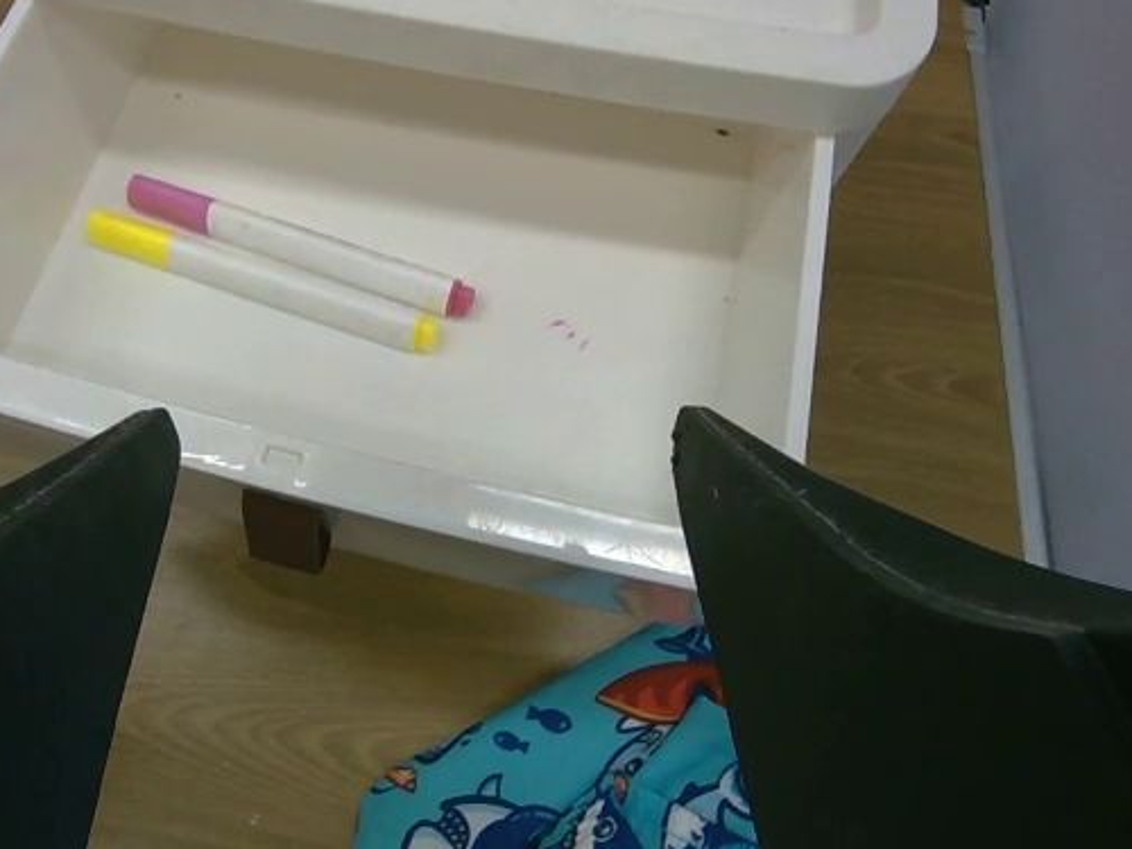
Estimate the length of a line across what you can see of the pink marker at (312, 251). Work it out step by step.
Actual span ~ 12.3 cm
Edge pixels: (126, 190), (472, 305)
Span in pixels = sqrt((472 - 126)**2 + (305 - 190)**2) = 365 px
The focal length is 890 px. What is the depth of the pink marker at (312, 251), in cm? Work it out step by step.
Distance from the camera = focal length * actual span / span in pixels = 890 * 12.3 / 365 = 30.0 cm
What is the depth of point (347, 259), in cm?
29.0
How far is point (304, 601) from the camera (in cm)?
40.6
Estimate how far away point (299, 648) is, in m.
0.397
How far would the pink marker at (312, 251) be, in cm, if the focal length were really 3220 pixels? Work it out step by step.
Distance from the camera = focal length * actual span / span in pixels = 3220 * 12.3 / 365 = 108.5 cm
